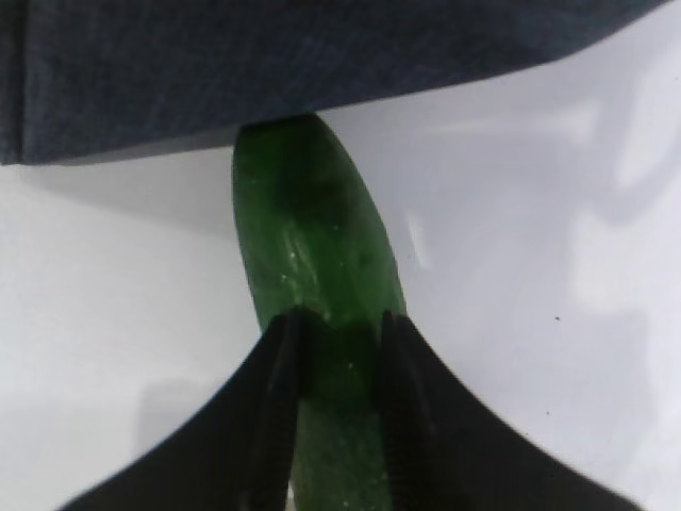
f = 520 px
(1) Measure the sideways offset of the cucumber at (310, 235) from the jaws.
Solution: left by 6 mm
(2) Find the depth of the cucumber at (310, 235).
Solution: 112 mm
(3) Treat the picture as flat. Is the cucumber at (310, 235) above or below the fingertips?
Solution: above
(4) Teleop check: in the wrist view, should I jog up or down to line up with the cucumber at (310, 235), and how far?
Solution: up by 27 mm
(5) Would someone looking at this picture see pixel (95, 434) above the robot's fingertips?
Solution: no
